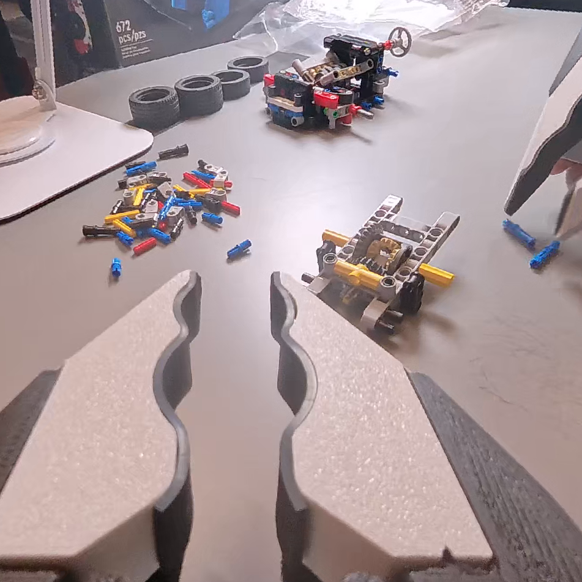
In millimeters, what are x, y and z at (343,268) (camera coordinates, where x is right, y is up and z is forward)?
(23, 9, 247)

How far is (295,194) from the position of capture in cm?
34.4

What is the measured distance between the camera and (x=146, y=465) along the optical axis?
0.07 m

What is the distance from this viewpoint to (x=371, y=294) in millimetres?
244

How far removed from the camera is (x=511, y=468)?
79 mm

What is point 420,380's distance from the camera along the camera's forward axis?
0.318 feet

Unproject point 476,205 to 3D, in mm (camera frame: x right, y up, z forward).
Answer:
(113, 51, 329)

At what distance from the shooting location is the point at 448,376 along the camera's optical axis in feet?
0.73

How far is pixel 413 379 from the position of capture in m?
0.10

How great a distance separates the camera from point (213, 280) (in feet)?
0.90

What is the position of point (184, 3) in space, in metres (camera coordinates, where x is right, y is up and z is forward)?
(-0.128, 0.326, 0.582)

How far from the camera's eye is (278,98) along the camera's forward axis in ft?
1.40
